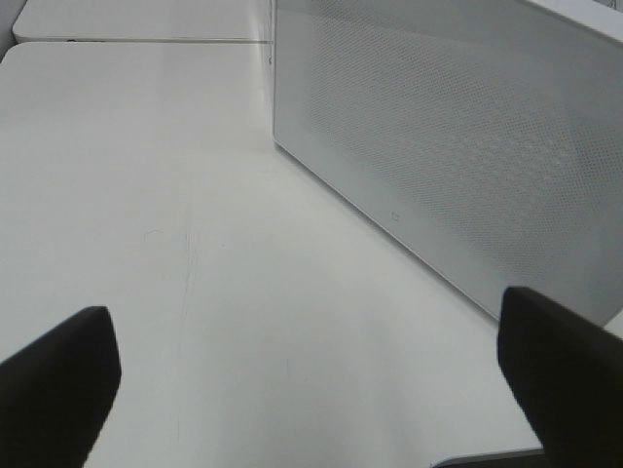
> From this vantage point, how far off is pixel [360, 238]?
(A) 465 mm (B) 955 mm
(A)
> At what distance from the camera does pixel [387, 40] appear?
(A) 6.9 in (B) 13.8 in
(B)
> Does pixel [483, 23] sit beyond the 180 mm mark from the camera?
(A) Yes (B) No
(A)
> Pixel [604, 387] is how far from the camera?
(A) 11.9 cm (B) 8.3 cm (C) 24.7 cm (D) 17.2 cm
(B)
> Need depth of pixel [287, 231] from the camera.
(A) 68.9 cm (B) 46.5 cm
(B)
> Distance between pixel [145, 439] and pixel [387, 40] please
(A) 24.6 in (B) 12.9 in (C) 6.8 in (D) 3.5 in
(B)
